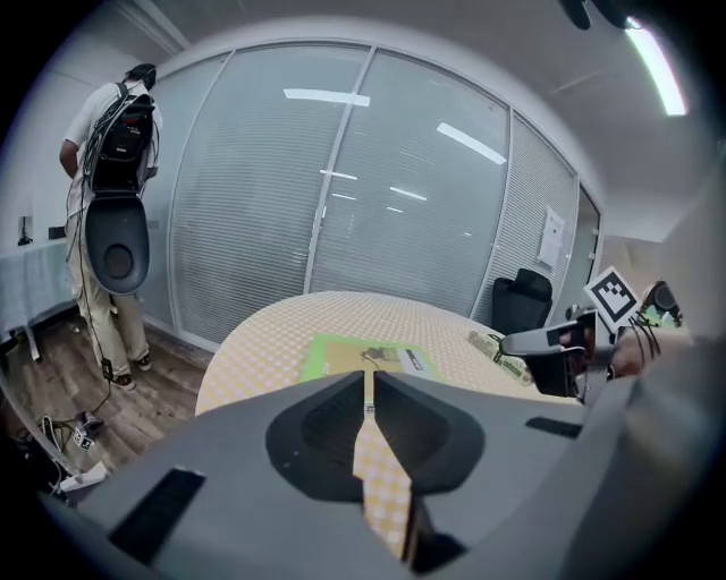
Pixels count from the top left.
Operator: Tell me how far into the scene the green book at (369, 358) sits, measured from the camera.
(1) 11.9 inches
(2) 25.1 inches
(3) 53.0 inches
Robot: 1
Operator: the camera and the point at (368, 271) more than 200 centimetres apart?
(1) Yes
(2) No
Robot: 2
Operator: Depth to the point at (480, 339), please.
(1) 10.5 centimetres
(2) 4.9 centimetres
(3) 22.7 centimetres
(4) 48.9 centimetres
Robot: 4
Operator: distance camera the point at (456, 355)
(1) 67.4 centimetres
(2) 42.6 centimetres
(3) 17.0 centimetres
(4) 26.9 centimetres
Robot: 2
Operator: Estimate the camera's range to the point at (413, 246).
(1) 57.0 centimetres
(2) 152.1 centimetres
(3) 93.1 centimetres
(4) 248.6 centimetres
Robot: 3
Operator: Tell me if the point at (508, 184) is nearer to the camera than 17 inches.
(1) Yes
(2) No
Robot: 2
